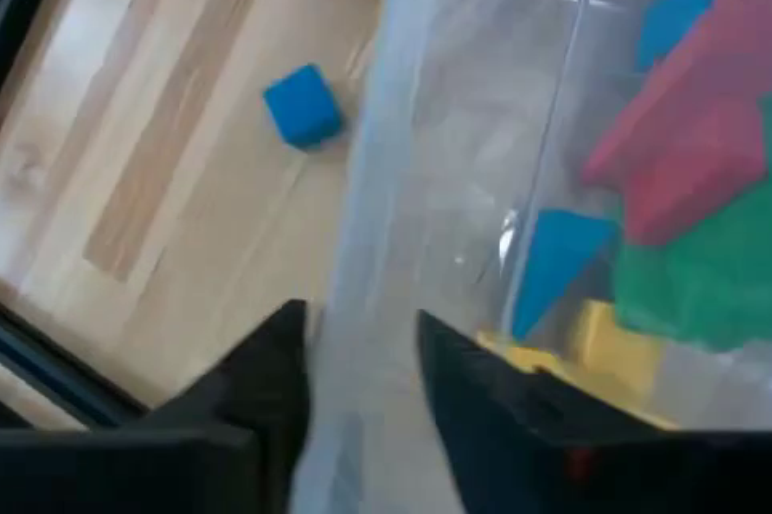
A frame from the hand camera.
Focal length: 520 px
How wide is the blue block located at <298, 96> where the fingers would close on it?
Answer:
about 31 mm
